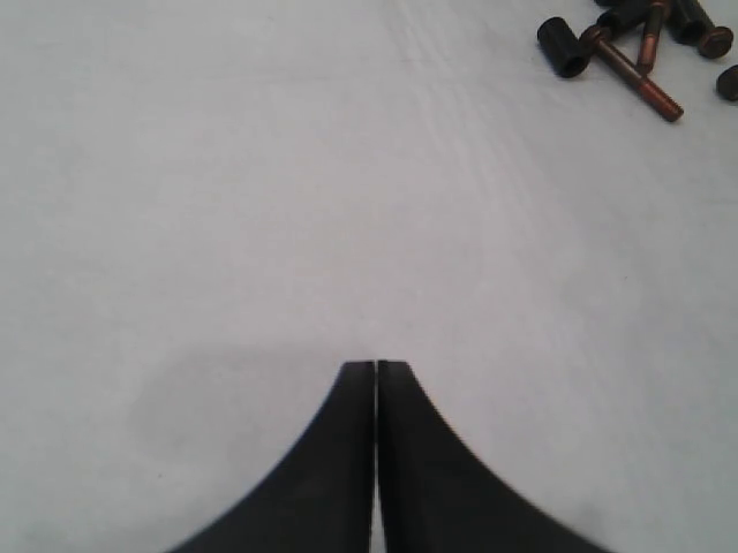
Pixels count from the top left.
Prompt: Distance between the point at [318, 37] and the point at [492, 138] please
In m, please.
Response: 0.120

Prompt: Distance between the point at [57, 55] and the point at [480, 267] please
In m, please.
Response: 0.244

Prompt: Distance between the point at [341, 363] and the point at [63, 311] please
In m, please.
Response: 0.108

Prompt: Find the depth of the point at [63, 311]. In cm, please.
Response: 22.0

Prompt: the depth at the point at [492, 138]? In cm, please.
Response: 29.7

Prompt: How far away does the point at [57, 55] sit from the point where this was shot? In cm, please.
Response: 30.1

